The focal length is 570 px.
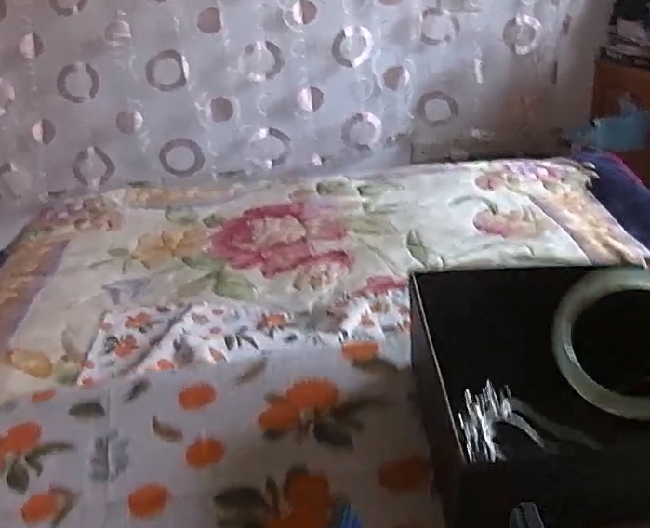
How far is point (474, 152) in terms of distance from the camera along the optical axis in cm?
214.4

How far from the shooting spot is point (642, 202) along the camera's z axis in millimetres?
1160

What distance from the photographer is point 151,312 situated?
0.907 meters

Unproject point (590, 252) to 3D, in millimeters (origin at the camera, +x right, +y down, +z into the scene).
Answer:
(486, -34, 983)

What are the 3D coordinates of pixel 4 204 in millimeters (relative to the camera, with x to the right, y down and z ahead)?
(-1247, -286, 1964)

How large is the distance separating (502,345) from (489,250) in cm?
75.0

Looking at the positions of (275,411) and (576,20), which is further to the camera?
(576,20)

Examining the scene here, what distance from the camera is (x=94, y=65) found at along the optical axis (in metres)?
1.831

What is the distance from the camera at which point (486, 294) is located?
10.93 inches

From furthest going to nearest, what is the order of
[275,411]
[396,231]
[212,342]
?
[396,231] > [212,342] > [275,411]

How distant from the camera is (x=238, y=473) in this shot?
24.6 cm

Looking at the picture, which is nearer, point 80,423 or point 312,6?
point 80,423

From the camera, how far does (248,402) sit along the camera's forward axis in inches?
11.38

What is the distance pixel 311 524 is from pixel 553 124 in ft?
7.211

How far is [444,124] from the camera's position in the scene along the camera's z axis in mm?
2102

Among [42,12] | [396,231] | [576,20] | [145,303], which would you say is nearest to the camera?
[145,303]

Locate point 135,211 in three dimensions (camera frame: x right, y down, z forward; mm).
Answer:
(-435, -132, 1261)

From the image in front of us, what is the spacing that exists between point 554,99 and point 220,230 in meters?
1.521

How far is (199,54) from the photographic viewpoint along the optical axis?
188.0cm

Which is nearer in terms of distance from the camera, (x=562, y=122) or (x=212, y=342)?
(x=212, y=342)

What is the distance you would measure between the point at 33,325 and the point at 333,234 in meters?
0.571

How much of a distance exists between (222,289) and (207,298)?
0.035 meters

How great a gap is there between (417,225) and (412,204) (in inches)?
3.87
